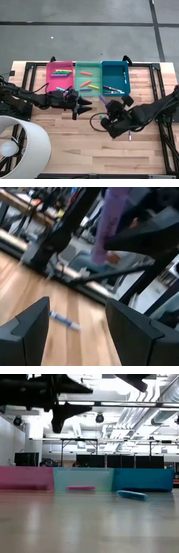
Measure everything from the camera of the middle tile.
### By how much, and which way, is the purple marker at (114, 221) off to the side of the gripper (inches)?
1.2 inches right, roughly.

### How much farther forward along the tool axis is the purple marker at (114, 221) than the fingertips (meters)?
Roughly 0.054 meters ahead of the tips.

